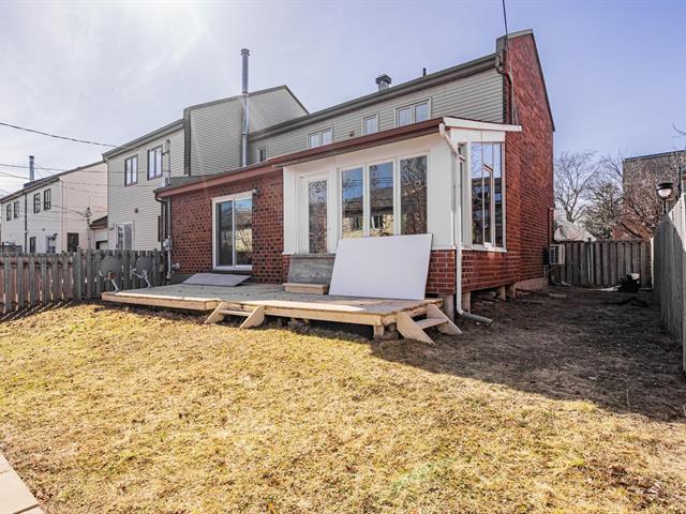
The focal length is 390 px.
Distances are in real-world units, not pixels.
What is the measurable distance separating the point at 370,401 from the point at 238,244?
24.1ft

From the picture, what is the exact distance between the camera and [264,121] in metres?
17.7

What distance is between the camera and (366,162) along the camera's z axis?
709 cm

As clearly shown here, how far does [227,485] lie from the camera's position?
1.98 meters

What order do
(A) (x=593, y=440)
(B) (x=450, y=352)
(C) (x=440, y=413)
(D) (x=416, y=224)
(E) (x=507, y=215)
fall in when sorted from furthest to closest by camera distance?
(E) (x=507, y=215) > (D) (x=416, y=224) > (B) (x=450, y=352) > (C) (x=440, y=413) > (A) (x=593, y=440)

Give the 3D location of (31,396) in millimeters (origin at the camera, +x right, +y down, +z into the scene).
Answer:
(-2691, 1209, 3379)

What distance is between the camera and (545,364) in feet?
13.2

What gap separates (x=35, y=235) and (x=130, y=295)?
24.5 meters

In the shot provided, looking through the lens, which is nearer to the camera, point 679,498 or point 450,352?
point 679,498

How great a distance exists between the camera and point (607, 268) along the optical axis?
13242 mm

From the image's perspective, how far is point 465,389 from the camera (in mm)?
3223

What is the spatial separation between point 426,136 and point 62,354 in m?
5.85

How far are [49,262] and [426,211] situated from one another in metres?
8.53

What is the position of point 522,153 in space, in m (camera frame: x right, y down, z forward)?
(4.28, -2.46, 9.31)

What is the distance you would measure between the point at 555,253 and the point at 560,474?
10883 mm

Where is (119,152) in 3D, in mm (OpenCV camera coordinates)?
(-10755, -5029, 18812)

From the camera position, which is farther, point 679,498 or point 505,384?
point 505,384

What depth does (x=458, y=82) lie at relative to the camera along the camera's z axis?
10.9m

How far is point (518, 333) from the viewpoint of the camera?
5.47 m

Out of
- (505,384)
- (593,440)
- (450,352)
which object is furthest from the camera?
(450,352)

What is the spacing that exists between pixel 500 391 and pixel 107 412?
3073mm

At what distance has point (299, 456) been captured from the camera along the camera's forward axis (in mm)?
2244
